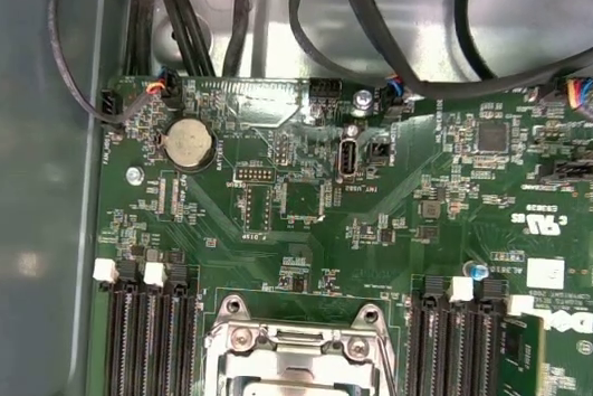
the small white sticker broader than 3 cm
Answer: no
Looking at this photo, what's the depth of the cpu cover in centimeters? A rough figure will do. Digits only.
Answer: 17
